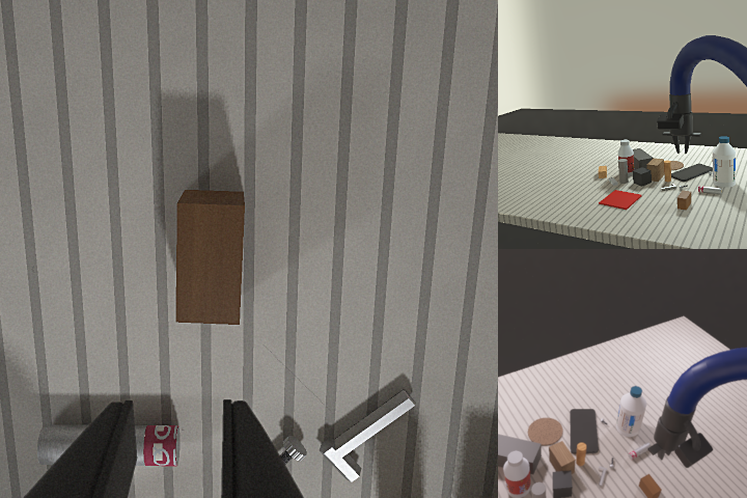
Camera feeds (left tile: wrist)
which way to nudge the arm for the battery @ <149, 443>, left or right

left

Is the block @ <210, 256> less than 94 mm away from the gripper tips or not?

no

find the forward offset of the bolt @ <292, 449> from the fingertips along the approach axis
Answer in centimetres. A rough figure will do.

14

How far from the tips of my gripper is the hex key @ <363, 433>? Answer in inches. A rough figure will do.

7

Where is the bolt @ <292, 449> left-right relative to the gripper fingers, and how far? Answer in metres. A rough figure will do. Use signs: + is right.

+0.04

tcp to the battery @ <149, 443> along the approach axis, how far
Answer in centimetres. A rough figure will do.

14

